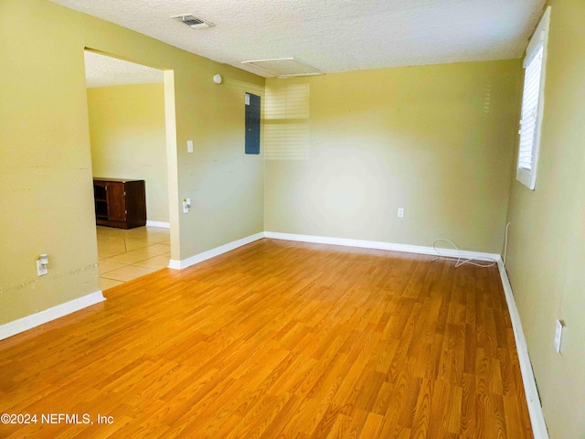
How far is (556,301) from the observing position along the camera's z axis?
158cm

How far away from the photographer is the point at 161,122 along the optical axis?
19.3ft

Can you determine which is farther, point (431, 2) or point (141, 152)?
point (141, 152)

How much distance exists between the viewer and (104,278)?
357cm

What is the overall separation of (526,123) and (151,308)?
10.6 feet

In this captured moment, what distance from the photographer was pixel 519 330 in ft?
7.99

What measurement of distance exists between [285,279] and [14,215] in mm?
2173

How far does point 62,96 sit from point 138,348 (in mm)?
1793

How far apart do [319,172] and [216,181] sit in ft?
4.55

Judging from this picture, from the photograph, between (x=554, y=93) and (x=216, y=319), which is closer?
(x=554, y=93)

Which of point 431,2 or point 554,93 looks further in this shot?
point 431,2

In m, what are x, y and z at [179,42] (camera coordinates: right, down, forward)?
(-1.02, -1.60, 3.47)

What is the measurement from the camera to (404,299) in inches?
125

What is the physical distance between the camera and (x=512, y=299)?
294 cm

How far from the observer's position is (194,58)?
3.87 meters

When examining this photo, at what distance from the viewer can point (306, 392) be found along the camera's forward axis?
1.91 metres

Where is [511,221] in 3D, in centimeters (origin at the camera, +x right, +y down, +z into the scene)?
(208, 2, 364)

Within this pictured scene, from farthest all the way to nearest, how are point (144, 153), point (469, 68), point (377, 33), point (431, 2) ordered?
point (144, 153), point (469, 68), point (377, 33), point (431, 2)

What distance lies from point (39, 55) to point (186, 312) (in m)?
1.98

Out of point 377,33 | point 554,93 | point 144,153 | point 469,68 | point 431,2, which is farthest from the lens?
point 144,153

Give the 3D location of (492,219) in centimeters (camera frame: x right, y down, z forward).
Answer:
(221, 1, 425)

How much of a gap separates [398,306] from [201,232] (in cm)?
226

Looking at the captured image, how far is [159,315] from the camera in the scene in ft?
9.14
